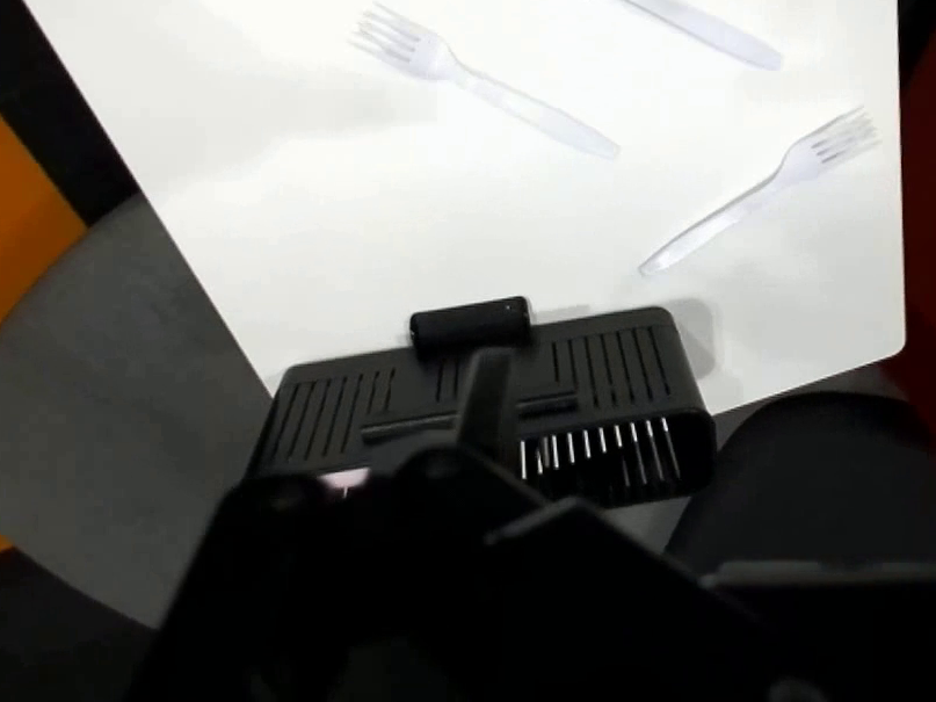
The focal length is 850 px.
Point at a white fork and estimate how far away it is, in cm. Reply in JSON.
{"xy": [393, 38], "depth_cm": 45.5}
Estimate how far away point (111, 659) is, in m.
1.576
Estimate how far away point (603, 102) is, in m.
0.481
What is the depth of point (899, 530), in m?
0.767
